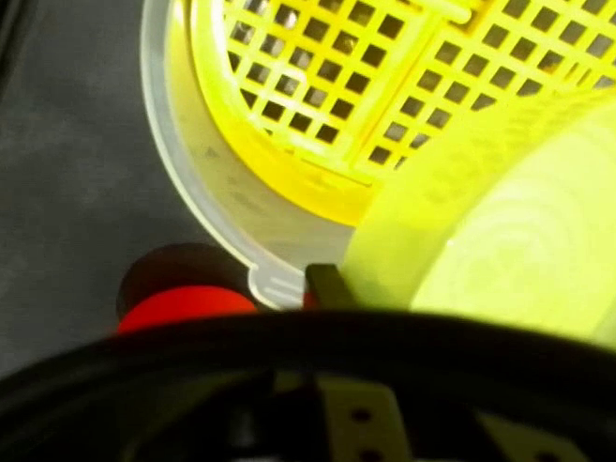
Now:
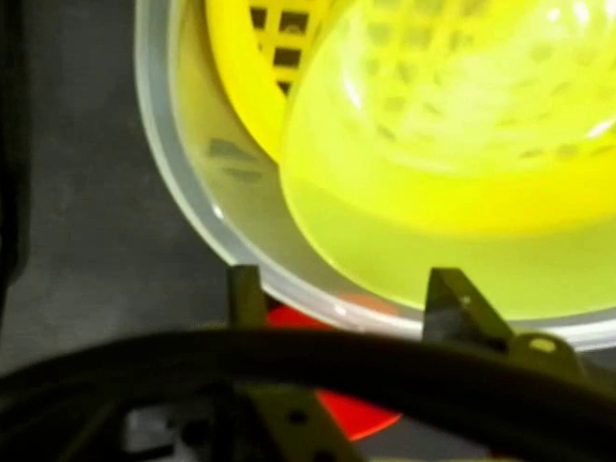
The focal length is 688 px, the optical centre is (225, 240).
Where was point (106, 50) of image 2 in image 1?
[93, 20]
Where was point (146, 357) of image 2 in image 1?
on the gripper
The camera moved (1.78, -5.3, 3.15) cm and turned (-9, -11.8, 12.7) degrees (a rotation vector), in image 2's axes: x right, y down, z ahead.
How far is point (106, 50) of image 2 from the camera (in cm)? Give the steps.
In image 1: (93, 20)
Lens distortion: small
Corrected for the turn = (93, 20) rotated by (9, 11.8, -12.7) degrees = (173, -77)
Shift in y = -77 - 50 = -127 px
Pixels from centre = -77 - 240 = -317 px
Depth = (focal length · move down - pixels from centre · move ahead) / shift = (688 · (-5.3) - (-317) · 3.15) / (-127) = (-3646.4 - (-998.55)) / (-127) = -2647.85 / (-127) = 20.8 cm
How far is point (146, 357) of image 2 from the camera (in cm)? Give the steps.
In image 1: it moves with the camera, so can't triangulate
Estimated depth ≈ 11.5 cm
